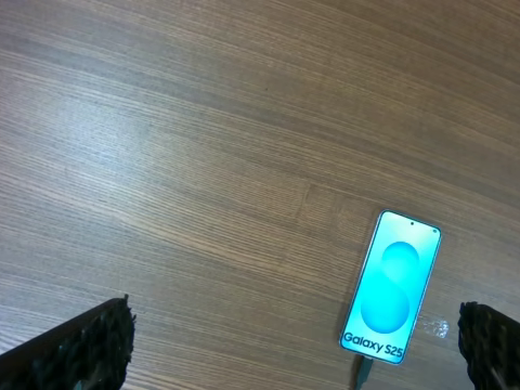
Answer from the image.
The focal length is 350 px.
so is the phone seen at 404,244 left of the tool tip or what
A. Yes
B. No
B.
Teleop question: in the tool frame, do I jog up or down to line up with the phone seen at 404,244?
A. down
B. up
A.
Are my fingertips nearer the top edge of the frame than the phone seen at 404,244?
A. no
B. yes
A.
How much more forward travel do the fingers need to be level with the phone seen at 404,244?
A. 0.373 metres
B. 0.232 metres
B.
